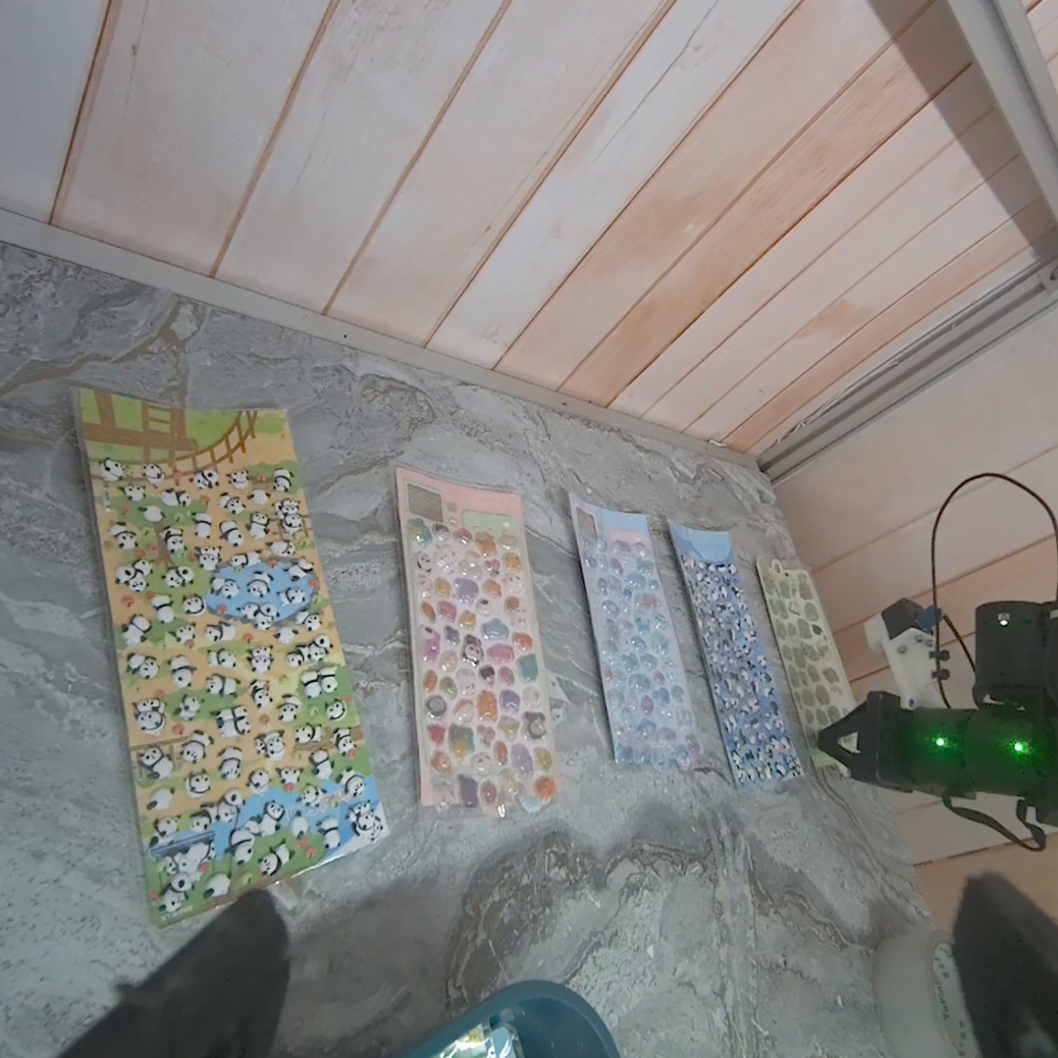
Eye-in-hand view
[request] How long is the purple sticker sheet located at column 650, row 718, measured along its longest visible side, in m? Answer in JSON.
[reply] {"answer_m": 0.183}
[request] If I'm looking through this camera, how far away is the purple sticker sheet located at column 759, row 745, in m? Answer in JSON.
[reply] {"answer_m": 0.558}
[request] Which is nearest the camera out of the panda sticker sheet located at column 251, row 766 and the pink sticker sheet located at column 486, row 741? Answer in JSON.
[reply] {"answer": "panda sticker sheet"}
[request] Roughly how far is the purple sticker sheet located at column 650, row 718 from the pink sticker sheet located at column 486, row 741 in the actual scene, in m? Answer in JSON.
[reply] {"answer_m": 0.138}
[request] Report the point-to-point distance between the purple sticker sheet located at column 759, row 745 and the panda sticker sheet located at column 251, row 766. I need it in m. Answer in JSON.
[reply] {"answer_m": 0.384}
